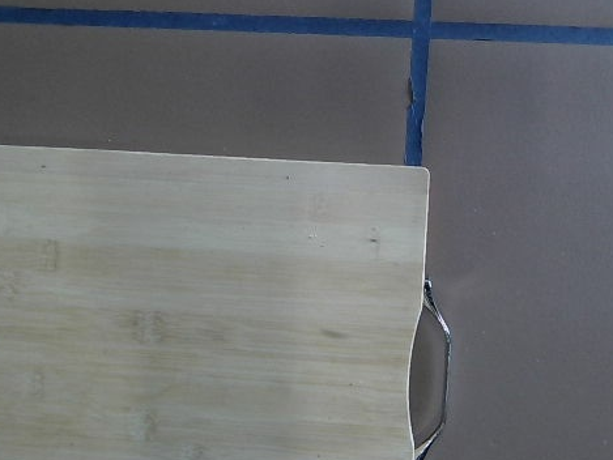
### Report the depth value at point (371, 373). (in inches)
approx. 14.0 in

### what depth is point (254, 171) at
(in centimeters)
approx. 35.8 cm

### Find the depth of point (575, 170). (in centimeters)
approx. 35.1 cm

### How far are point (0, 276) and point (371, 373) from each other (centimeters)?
approx. 22.8 cm

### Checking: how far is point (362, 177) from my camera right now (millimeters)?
approx. 352 mm

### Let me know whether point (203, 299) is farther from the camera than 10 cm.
yes

